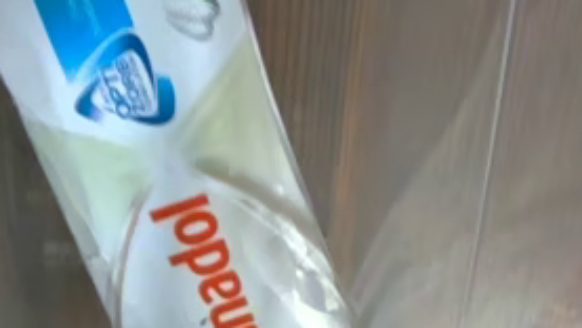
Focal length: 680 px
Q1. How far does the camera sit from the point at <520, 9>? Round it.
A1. 16 centimetres

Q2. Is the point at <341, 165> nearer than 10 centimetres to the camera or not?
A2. no

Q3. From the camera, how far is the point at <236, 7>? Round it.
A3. 12 centimetres

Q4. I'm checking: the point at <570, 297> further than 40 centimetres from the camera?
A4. no

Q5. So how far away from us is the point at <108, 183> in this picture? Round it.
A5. 13 centimetres

